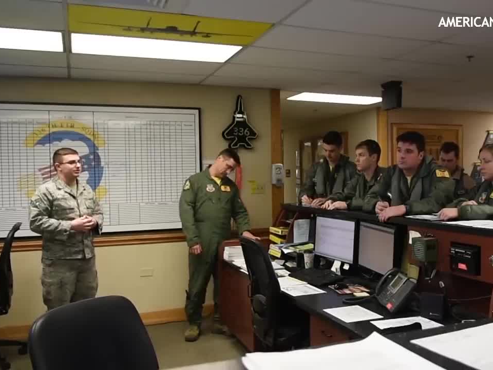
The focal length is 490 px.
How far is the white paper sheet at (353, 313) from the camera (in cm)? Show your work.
Edge pixels: (323, 309), (383, 317)
Actual size ≈ 28.3 cm
Apparent size = √((383 - 323)² + (317 - 309)²) = 61 px
Distance = focal length × actual size / apparent size = 490 × 28.3 / 61 = 227.3 cm
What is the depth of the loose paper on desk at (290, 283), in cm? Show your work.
Edge pixels: (280, 287), (306, 282)
Actual size ≈ 16.9 cm
Apparent size = √((306 - 280)² + (287 - 282)²) = 26 px
Distance = focal length × actual size / apparent size = 490 × 16.9 / 26 = 318.5 cm
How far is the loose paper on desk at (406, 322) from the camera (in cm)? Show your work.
Edge pixels: (371, 323), (440, 323)
Actual size ≈ 29.9 cm
Apparent size = 440 - 371 = 69 px
Distance = focal length × actual size / apparent size = 490 × 29.9 / 69 = 212.3 cm
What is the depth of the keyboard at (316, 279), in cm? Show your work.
Edge pixels: (289, 274), (342, 279)
Actual size ≈ 34.3 cm
Apparent size = √((342 - 289)² + (279 - 274)²) = 53 px
Distance = focal length × actual size / apparent size = 490 × 34.3 / 53 = 317.1 cm
